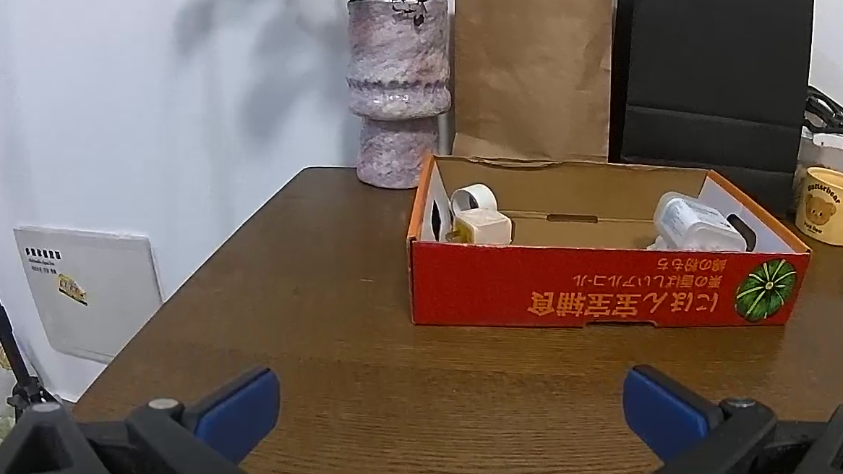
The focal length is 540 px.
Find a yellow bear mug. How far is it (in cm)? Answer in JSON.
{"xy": [835, 200], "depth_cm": 55.1}
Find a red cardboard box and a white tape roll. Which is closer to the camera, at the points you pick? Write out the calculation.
Red cardboard box: pixel (578, 262), depth: about 37.9 cm
White tape roll: pixel (477, 197), depth: about 55.2 cm
Compare the depths: 37.9 < 55.2
Closer to the camera: red cardboard box
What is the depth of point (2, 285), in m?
1.002
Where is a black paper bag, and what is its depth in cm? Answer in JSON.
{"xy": [710, 40], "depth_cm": 57.7}
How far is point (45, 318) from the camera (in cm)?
100.9
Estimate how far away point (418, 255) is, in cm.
38.1
